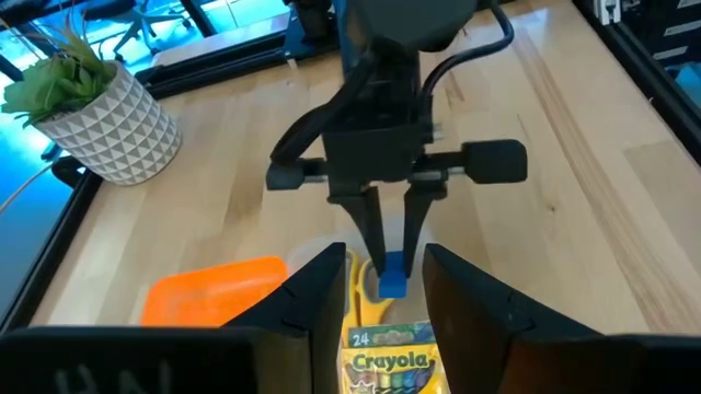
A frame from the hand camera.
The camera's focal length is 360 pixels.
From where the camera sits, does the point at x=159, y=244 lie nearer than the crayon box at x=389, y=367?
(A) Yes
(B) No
(B) No

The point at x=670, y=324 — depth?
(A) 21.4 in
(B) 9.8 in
(B) 9.8 in

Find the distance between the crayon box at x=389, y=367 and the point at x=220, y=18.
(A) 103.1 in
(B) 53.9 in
(A) 103.1 in

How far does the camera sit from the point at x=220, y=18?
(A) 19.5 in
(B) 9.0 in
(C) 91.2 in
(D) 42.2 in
(C) 91.2 in

